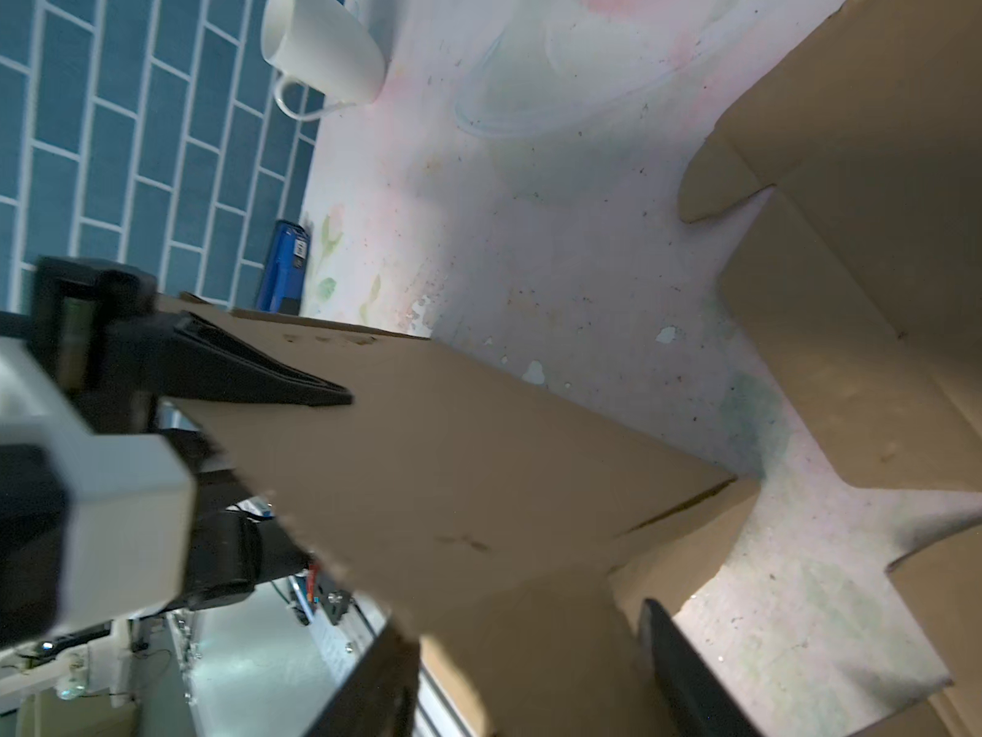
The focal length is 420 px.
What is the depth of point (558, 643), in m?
0.08
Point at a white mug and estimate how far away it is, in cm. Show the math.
Position in the image: (325, 54)
Edges: (271, 65), (372, 38)
Size in pixels = √((372 - 271)² + (65 - 38)²) = 105 px
Physical size ≈ 10.7 cm
Depth = focal length × physical size / size in pixels = 420 × 10.7 / 105 = 42.8 cm
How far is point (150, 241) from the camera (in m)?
0.54
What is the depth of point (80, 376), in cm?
13.5
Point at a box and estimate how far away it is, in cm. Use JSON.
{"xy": [911, 280], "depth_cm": 18.0}
